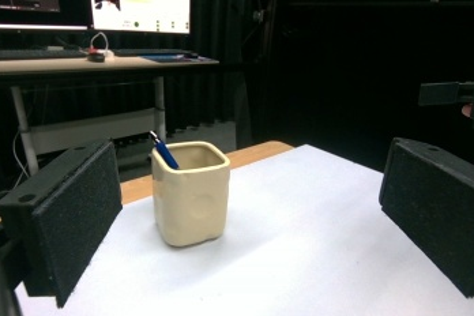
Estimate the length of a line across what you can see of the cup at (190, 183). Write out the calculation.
Actual size ≈ 13.2 cm
Endpoints: (190, 142), (190, 245)
Size in pixels = 245 - 142 = 103 px
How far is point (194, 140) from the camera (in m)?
2.445
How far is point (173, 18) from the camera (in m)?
1.727
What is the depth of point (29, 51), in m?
1.267
